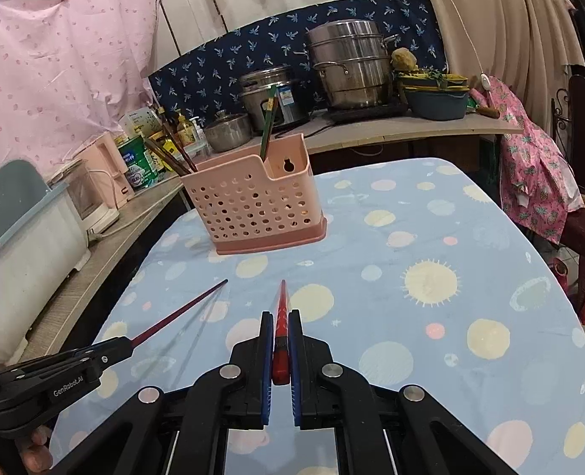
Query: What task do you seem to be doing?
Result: I seem to be handling chopsticks, perhaps putting them into the pink holder.
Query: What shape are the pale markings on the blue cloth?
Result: Round, like dots.
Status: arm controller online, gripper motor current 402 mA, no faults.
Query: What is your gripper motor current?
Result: 402 mA
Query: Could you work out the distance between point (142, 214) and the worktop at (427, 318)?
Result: about 59.0 centimetres
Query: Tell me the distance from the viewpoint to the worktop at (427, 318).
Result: about 22.3 centimetres
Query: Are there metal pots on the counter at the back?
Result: Yes, there are.
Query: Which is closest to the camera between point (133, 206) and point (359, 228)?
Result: point (359, 228)
